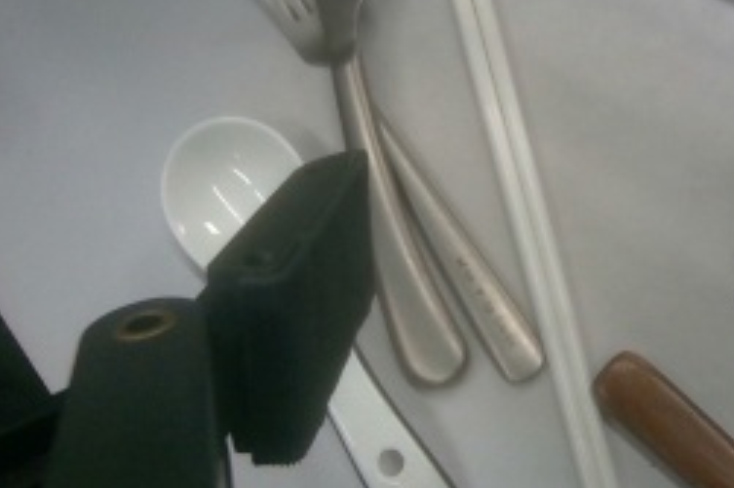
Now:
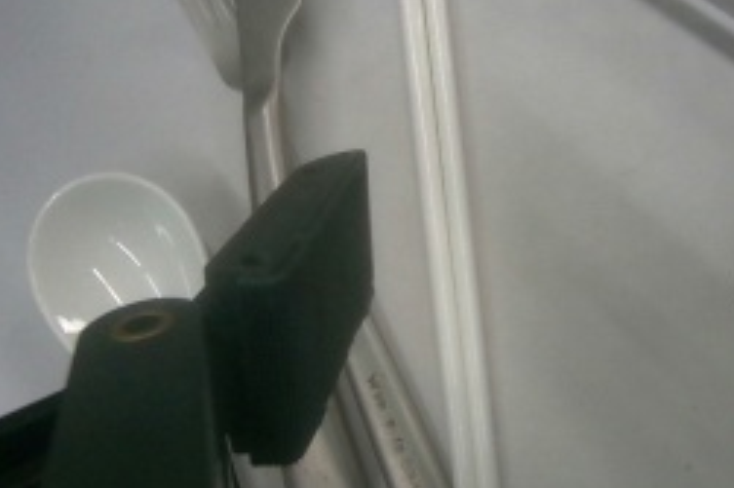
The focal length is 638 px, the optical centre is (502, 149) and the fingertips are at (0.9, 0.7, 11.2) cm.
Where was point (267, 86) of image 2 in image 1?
[350, 48]
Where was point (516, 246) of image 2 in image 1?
[569, 154]
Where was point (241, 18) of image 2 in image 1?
[321, 3]
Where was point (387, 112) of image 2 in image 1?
[447, 68]
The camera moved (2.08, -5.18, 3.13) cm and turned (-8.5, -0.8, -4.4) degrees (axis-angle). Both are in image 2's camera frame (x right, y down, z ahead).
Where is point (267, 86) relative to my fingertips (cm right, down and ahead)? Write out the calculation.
In image 1: (350, 48)
Lens distortion: small
Corrected for the turn = (350, 48) rotated by (8.5, 0.8, 4.4) degrees = (366, -63)
Shift in y = -63 - 86 = -149 px
Pixels from centre = -63 - 149 = -212 px
Depth = (focal length * move down - pixels from centre * move ahead) / shift = (638 * (-5.18) - (-212) * 3.13) / (-149) = (-3304.84 - (-663.56)) / (-149) = -2641.28 / (-149) = 17.7 cm
Right of the camera = (x - centre x) * depth / focal length = (267 - 502) * 17.7 / 638 = -6.5 cm
Down from the camera = (y - centre y) * depth / focal length = (86 - 149) * 17.7 / 638 = -1.7 cm
From the fingertips = (right, down, depth) - fingertips = (-6.5, -1.7, 17.7) - (0.9, 0.7, 11.2) = (-7.4, -2.4, 6.5) cm
Between the fingers? no
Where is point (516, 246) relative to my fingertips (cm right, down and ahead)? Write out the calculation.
In image 1: (569, 154)
Lens distortion: small
Corrected for the turn = (569, 154) rotated by (8.5, 0.8, 4.4) degrees = (582, 64)
Shift in y = 64 - 246 = -182 px
Pixels from centre = 64 - 149 = -85 px
Depth = (focal length * move down - pixels from centre * move ahead) / shift = (638 * (-5.18) - (-85) * 3.13) / (-182) = (-3304.84 - (-266.05)) / (-182) = -3038.79 / (-182) = 16.7 cm
Right of the camera = (x - centre x) * depth / focal length = (516 - 502) * 16.7 / 638 = 0.4 cm
Down from the camera = (y - centre y) * depth / focal length = (246 - 149) * 16.7 / 638 = 2.5 cm
From the fingertips = (right, down, depth) - fingertips = (0.4, 2.5, 16.7) - (0.9, 0.7, 11.2) = (-0.5, 1.8, 5.5) cm
Between the fingers? no
